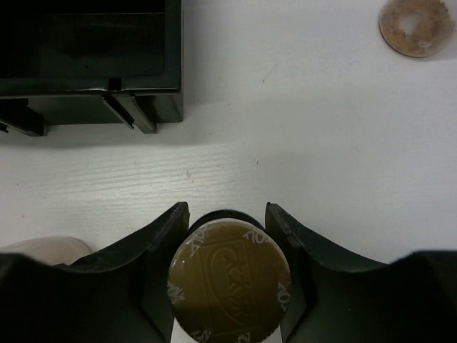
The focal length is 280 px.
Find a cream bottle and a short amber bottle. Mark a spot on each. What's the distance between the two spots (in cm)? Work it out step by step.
Cream bottle: at (43, 250), depth ≈ 18.1 cm
Short amber bottle: at (228, 282), depth ≈ 7.1 cm
Gap in the image plane ≈ 12.2 cm
Depth gap = 18.1 − 7.1 = 11.0 cm
Distance = √(gap in the image plane² + depth gap²) = √(12.2² + 11.0²) = 16.4 cm
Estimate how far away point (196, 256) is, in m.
0.072
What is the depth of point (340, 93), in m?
0.230
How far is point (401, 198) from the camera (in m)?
0.215
